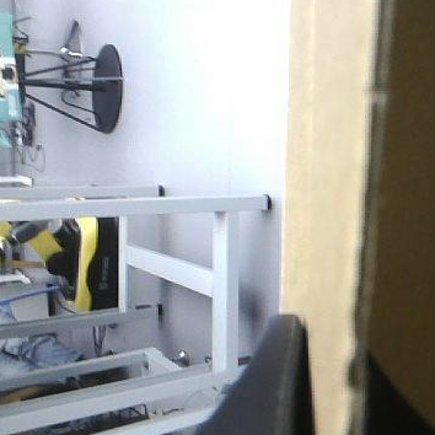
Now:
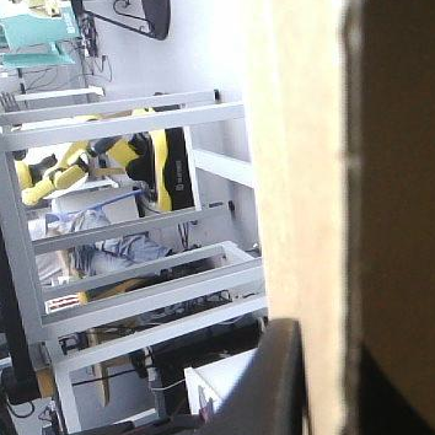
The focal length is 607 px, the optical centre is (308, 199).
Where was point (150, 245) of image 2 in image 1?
[59, 348]
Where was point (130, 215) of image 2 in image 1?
[40, 314]
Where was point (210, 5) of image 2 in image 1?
[167, 103]
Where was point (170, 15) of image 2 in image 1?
[120, 110]
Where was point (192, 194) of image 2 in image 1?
[117, 294]
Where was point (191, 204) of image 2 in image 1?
[114, 305]
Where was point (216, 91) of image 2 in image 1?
[161, 187]
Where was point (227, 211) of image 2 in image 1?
[155, 315]
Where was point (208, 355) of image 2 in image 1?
out of view
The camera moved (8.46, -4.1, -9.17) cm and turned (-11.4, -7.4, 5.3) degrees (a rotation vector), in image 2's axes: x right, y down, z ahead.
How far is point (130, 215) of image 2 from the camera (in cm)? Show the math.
Same point in image 1: (40, 314)
Lens distortion: small
With the camera's turn undone = (40, 314) rotated by (11.4, 7.4, -5.3) degrees = (139, 209)
Shift in x = 139 - 130 = 9 px, too small to triangulate
Depth ≈ 361.2 cm
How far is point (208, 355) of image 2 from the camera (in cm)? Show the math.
Same point in image 1: out of view, so can't triangulate
Depth ≈ 211.5 cm
